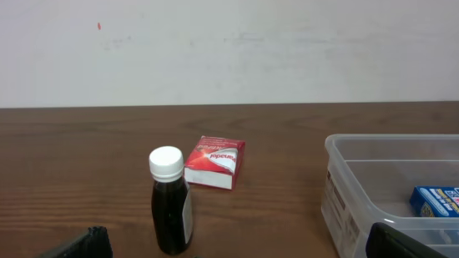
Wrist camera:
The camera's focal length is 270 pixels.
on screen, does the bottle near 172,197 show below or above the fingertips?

above

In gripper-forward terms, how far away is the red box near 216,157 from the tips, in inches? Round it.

10 in

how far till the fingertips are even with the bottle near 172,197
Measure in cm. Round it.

13 cm

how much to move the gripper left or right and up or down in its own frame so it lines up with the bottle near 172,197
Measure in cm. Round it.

6 cm left / 8 cm down

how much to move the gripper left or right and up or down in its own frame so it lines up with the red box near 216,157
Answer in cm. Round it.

2 cm left / 11 cm down

